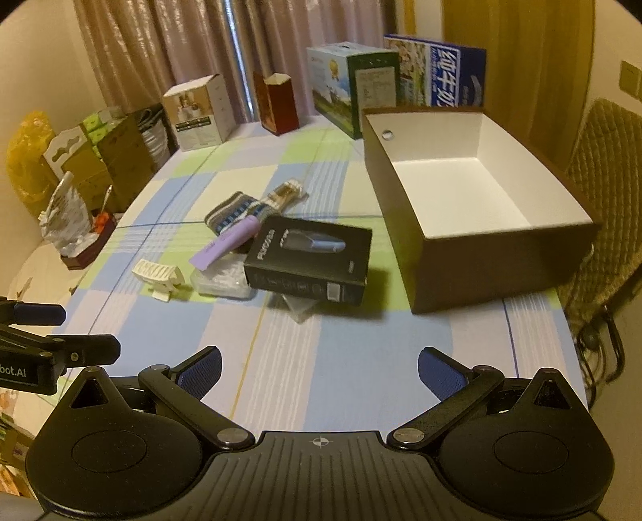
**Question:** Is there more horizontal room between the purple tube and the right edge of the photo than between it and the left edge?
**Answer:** yes

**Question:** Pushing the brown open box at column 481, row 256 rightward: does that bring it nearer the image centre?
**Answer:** no

